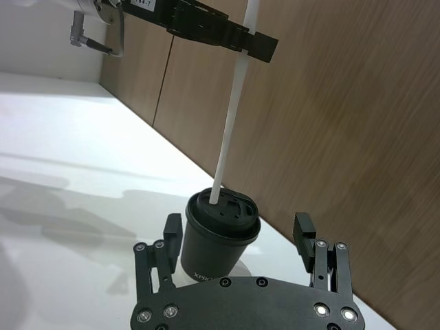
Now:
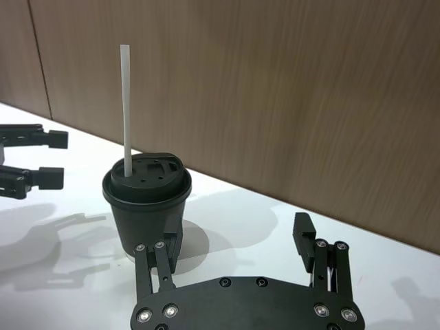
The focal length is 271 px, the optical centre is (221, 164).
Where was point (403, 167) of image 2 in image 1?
out of view
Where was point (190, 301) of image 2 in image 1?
on the gripper
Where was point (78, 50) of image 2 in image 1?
[196, 80]
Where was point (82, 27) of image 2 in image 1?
[207, 65]
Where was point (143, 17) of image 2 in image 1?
[261, 72]
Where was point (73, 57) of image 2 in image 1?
[190, 84]
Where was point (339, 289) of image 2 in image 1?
on the gripper
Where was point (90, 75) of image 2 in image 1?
[197, 103]
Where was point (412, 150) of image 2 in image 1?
out of view
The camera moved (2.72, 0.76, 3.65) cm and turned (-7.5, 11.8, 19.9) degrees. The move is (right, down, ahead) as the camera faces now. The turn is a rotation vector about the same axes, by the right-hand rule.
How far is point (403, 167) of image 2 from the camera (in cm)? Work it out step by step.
Same point in image 1: out of view, so can't triangulate
Depth ≈ 34.0 cm
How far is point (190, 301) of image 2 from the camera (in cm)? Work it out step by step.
Same point in image 1: it moves with the camera, so can't triangulate
Depth ≈ 11.3 cm
